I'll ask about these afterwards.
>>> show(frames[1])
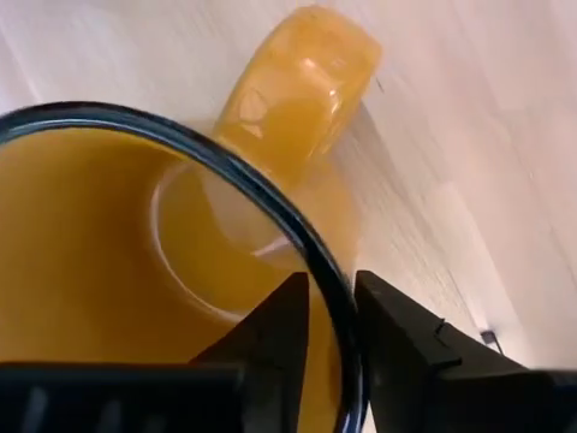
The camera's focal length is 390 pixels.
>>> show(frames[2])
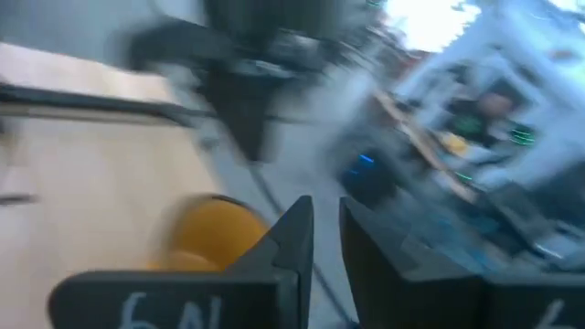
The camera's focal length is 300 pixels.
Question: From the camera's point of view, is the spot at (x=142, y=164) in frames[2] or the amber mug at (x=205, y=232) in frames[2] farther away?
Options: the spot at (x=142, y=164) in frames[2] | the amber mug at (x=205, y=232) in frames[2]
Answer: the spot at (x=142, y=164) in frames[2]

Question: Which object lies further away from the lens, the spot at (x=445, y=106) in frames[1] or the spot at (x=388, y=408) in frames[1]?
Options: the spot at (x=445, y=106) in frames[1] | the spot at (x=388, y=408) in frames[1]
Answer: the spot at (x=445, y=106) in frames[1]

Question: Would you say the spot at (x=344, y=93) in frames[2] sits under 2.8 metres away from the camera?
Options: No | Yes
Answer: No

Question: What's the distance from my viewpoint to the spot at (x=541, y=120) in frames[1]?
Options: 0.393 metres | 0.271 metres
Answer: 0.271 metres

